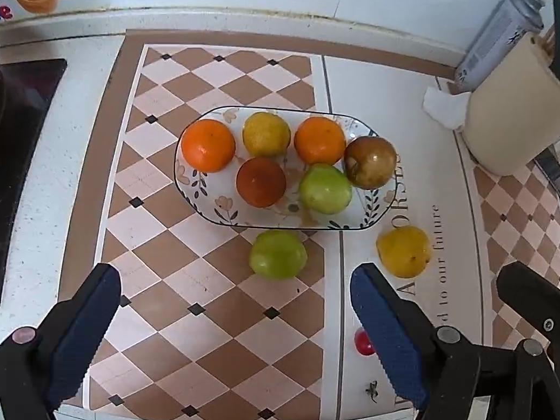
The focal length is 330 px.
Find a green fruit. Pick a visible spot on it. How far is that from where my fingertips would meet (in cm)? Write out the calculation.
Where the fingertips would meet: at (233, 260), depth ≈ 13.1 cm
Green fruit: at (278, 254), depth ≈ 32.7 cm
Forward = object depth − fingertip depth = 32.7 − 13.1 = 19.6 cm
Right of the fingertips ≈ 4.5 cm
Down from the fingertips ≈ 4.6 cm
Distance = √(forward² + right² + down²) = √(19.6² + 4.5² + 4.6²) = 20.6 cm
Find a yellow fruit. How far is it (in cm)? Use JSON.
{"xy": [404, 251], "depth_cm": 32.7}
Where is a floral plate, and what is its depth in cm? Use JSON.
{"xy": [377, 211], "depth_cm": 37.7}
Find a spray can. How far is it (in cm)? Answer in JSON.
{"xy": [496, 35], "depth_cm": 38.0}
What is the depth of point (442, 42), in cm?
49.2
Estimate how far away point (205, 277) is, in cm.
36.1
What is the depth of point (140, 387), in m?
0.303
